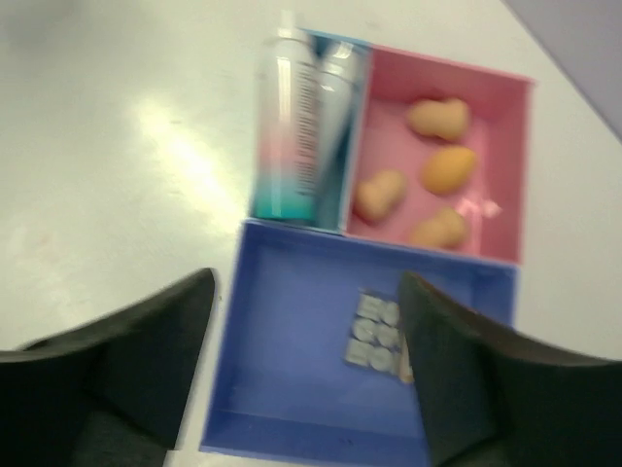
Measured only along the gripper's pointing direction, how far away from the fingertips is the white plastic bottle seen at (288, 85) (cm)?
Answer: Close to 16.9 cm.
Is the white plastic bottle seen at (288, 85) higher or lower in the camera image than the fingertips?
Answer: The white plastic bottle seen at (288, 85) is higher in the camera image.
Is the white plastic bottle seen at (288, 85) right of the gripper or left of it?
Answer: Going by the photo, left.
